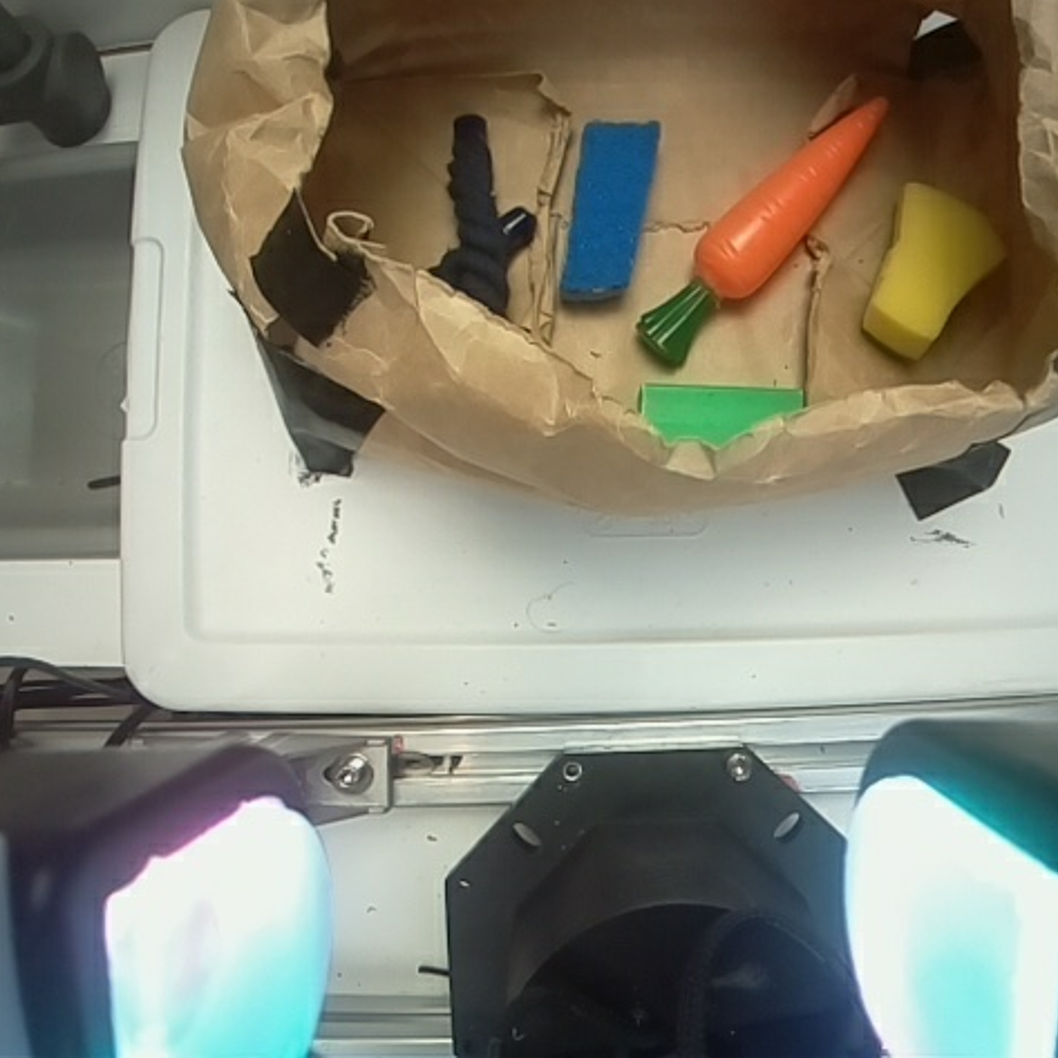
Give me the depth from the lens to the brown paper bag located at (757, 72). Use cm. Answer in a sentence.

Measured from the camera, the brown paper bag located at (757, 72) is 29 centimetres away.

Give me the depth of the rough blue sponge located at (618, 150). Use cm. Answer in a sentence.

Measured from the camera, the rough blue sponge located at (618, 150) is 27 centimetres away.

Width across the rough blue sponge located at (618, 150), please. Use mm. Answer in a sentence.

A grasp on the rough blue sponge located at (618, 150) requires a jaw opening of about 26 millimetres.

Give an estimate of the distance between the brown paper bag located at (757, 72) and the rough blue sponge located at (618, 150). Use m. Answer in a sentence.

Between the brown paper bag located at (757, 72) and the rough blue sponge located at (618, 150), the distance is 0.07 metres.

